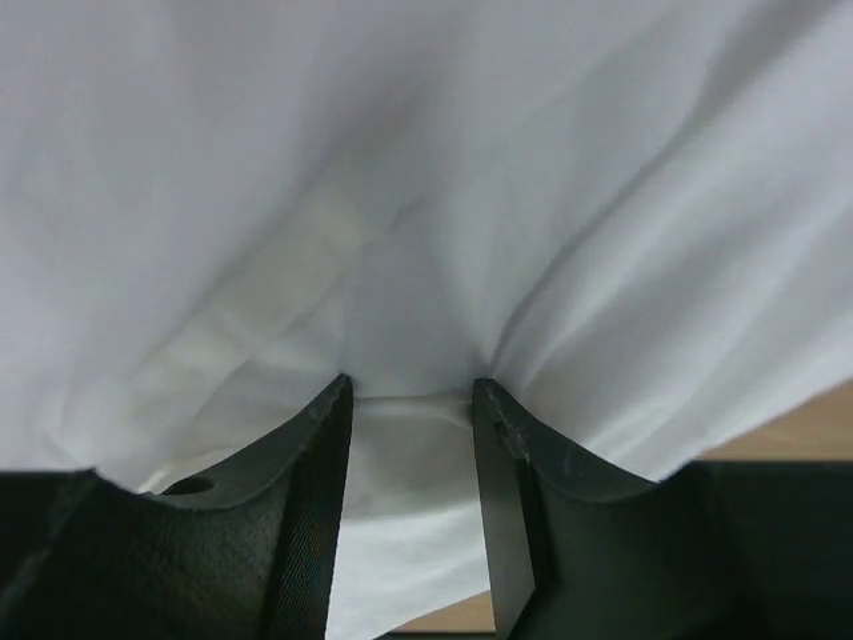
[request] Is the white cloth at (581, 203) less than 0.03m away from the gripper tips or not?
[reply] No
